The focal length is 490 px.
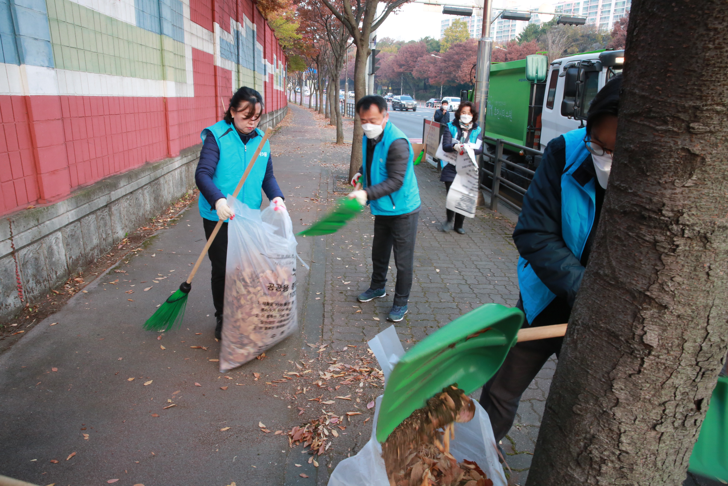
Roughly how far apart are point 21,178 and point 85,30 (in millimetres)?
2079

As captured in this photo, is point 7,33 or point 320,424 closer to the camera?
point 320,424

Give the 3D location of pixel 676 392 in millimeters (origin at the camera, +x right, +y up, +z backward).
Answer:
(802, -382, -1254)

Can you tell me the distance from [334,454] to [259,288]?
3.97 ft

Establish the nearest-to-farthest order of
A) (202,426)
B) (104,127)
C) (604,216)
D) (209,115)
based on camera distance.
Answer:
(604,216) → (202,426) → (104,127) → (209,115)

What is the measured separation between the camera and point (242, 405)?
3102 mm

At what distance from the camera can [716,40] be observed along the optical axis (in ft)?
3.32

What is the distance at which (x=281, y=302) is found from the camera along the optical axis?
346cm

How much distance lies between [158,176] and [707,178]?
7.42 metres

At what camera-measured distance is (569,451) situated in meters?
1.41

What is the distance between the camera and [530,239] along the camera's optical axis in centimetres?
200

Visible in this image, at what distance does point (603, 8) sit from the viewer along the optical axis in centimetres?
6259

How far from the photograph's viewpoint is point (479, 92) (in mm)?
9766

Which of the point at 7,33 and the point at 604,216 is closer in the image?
the point at 604,216

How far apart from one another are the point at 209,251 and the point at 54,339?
4.42ft

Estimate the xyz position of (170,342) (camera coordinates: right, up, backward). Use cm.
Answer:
(-151, -77, -382)

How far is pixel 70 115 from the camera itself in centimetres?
496

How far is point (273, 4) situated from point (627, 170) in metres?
20.0

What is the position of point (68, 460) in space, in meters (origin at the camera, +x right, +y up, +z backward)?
(-1.53, -1.13, -2.54)

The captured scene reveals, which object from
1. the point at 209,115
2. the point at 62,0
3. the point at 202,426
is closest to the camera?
the point at 202,426

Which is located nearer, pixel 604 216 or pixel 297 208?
pixel 604 216

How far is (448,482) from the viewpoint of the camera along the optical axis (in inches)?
69.4

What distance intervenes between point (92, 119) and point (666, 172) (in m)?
5.84
